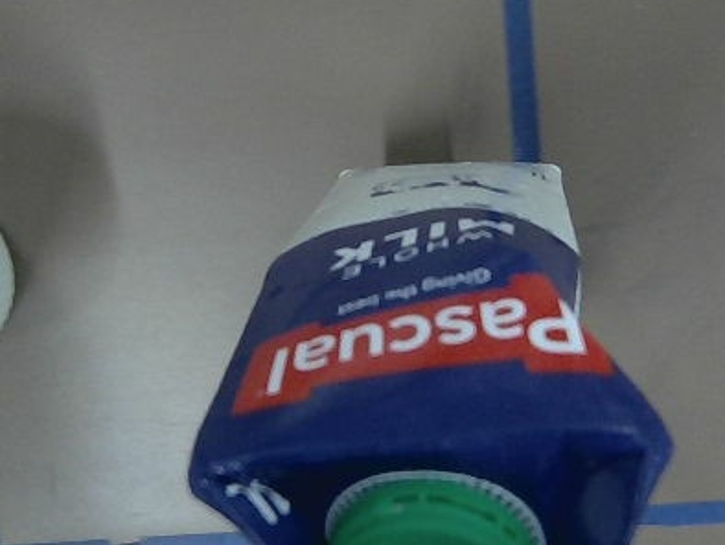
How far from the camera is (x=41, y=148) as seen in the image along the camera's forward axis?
0.334 meters

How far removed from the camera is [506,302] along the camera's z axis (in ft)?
0.463

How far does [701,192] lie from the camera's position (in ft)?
1.048

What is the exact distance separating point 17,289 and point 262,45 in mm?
141

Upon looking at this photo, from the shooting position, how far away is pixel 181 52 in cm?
32.3

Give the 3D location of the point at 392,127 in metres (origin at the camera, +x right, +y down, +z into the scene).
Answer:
(0.011, -0.054, 0.322)

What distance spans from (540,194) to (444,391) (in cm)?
11.1

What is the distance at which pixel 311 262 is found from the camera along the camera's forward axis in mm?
173

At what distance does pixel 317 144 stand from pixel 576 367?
0.709 feet

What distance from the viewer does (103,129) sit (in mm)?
331

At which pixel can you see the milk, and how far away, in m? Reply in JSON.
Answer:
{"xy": [427, 341], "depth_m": 0.136}

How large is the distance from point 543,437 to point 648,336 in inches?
9.14

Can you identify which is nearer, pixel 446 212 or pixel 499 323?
pixel 499 323

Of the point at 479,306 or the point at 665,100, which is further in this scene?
the point at 665,100

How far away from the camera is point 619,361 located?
33.5 cm

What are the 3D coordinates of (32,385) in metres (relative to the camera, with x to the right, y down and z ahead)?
(-0.138, 0.047, 0.356)

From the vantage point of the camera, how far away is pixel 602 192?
0.322 metres
